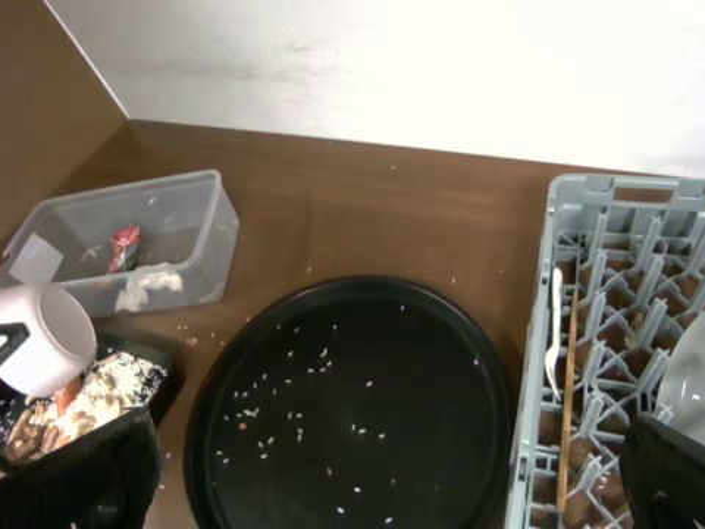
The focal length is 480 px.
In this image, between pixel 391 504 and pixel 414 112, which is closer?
pixel 391 504

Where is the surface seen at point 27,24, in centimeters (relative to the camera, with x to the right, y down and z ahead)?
(-58.9, -43.6, 89.7)

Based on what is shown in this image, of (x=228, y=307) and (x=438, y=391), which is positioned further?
(x=228, y=307)

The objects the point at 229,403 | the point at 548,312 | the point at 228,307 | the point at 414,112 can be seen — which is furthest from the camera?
the point at 414,112

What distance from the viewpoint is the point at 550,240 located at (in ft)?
1.641

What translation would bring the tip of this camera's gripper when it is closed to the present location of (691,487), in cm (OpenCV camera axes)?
(4.6, 0.0, -2.5)

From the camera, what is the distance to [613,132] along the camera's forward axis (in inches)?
24.76

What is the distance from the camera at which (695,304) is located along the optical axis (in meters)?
0.490

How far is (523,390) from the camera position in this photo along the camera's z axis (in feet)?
1.349

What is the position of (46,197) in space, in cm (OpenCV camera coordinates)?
(-61.2, -13.4, 99.0)

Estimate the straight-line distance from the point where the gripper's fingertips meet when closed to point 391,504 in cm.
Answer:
42.4

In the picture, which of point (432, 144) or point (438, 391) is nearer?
point (438, 391)

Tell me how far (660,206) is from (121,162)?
3.171 ft

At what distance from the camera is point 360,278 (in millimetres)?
629

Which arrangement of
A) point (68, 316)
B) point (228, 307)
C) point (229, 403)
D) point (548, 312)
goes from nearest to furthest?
point (548, 312), point (68, 316), point (229, 403), point (228, 307)

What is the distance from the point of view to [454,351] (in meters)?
0.547

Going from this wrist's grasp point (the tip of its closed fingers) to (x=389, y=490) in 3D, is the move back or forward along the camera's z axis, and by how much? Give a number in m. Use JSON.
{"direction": "forward", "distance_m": 0.381}

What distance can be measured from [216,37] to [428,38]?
0.376 meters

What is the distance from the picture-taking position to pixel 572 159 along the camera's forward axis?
0.690m

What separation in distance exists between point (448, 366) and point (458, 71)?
40.9 centimetres

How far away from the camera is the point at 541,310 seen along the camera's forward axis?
17.67 inches

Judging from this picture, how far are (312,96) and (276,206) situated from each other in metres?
0.201

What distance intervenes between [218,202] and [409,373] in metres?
0.362

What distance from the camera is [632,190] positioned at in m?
0.565

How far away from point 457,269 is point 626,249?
210mm

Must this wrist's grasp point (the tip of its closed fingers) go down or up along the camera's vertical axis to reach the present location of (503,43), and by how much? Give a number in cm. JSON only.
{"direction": "up", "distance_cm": 32.0}

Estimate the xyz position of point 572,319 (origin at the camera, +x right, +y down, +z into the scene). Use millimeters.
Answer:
(249, 62, 523)
